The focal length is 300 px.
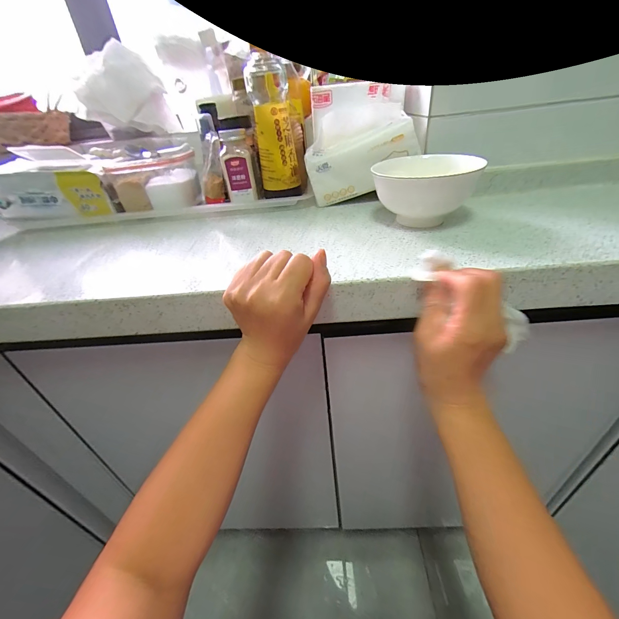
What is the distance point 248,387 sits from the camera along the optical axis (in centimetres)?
27.4

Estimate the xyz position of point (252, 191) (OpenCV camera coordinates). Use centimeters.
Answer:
(-9.6, -19.8, 50.3)

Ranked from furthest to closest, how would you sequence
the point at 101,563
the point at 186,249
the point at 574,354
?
the point at 574,354 → the point at 186,249 → the point at 101,563

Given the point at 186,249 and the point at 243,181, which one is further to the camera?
the point at 243,181

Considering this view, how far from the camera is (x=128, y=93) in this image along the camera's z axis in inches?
25.03

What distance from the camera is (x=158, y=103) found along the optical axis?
70.9 centimetres

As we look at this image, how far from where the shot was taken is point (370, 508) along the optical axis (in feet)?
2.26

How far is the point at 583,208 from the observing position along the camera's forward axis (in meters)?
0.38

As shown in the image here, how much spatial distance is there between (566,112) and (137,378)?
3.156 feet

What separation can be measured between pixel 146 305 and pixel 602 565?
2.354 feet

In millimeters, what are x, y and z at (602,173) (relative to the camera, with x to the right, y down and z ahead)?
(425, -197, 434)

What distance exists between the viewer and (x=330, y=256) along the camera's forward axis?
1.086ft

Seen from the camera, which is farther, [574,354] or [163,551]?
[574,354]

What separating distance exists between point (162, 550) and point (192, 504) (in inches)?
1.33

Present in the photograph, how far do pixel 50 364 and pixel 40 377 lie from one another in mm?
27

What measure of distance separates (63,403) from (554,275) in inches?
28.70

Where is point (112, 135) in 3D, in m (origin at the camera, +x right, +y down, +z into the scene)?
(-0.505, -0.445, 0.767)

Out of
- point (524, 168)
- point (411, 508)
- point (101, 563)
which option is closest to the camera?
point (101, 563)

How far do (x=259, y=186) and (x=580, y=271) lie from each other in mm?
446

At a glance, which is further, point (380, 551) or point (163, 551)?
point (380, 551)

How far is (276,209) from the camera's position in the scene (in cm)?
49.7

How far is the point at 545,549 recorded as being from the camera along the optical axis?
0.748 ft

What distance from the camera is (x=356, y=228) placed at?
396mm
